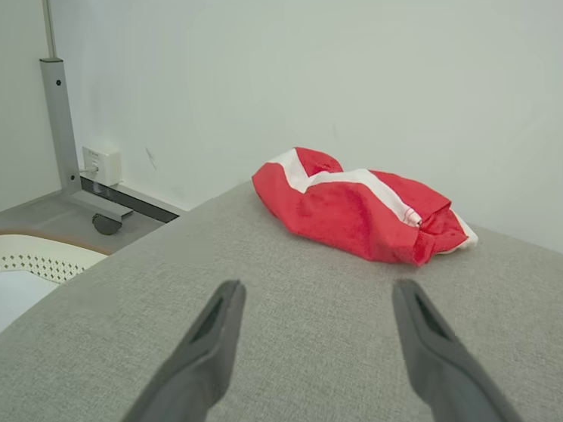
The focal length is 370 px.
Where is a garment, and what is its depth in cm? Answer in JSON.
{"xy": [356, 210], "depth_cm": 34.8}
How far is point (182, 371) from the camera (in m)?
0.07
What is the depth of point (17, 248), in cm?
65.9
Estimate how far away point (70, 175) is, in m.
0.92
